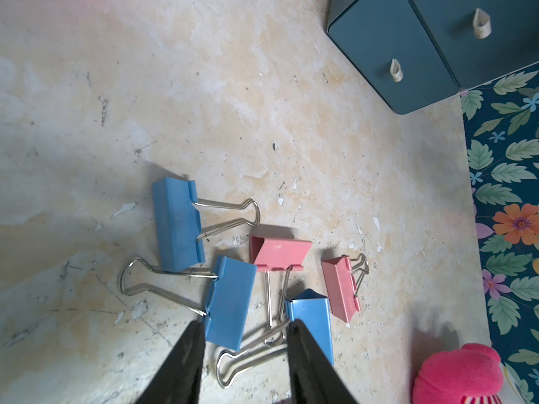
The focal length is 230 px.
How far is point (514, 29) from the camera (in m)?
0.225
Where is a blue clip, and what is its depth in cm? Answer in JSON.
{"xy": [308, 308], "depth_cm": 18.0}
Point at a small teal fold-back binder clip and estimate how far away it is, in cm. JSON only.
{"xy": [234, 276], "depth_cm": 15.4}
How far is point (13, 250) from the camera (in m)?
0.106
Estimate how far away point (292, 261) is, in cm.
18.8
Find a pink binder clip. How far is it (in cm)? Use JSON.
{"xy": [340, 270], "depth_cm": 21.0}
